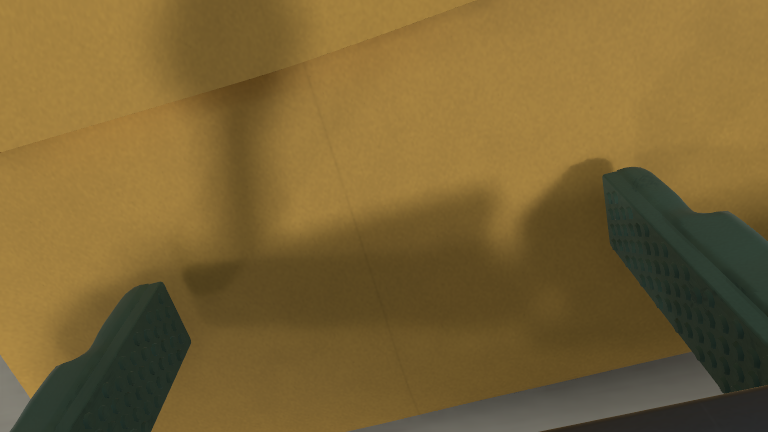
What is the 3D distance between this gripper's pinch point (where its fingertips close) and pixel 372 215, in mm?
17

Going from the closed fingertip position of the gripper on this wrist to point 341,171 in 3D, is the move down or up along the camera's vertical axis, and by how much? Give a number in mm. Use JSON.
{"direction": "up", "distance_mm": 23}

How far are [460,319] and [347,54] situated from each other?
8.1 cm

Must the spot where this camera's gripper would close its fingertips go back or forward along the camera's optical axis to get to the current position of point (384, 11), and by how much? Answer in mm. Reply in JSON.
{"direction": "back", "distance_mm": 19}

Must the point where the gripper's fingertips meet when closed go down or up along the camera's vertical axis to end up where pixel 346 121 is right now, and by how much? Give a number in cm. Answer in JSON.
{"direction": "up", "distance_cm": 3.6}

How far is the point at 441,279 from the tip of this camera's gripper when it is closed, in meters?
0.026

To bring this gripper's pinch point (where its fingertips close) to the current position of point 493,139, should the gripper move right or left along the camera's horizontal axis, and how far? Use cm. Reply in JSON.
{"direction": "right", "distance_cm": 2.8}

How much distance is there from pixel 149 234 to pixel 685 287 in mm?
127

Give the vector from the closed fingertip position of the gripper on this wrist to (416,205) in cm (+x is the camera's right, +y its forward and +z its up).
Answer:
(0.9, 1.1, 1.5)

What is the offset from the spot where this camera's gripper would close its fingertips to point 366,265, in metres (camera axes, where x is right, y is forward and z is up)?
(-0.005, 0.016, -0.002)

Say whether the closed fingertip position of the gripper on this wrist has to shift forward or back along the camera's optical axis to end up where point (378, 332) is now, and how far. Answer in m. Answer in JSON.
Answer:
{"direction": "forward", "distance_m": 0.024}

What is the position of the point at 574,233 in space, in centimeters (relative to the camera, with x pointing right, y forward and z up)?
(5.2, 16.5, -0.5)

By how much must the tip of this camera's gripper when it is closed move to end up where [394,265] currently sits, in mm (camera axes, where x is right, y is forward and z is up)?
(3, 17, -2)

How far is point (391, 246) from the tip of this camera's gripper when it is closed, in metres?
0.016

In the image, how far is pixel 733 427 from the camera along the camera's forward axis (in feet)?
0.187

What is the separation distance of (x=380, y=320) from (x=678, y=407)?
119 millimetres

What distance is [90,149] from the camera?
150 mm

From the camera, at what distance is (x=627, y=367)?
0.659 feet

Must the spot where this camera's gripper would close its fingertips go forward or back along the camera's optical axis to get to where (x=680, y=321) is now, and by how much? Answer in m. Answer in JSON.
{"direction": "back", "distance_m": 0.038}

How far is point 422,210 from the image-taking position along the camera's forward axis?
16.4cm
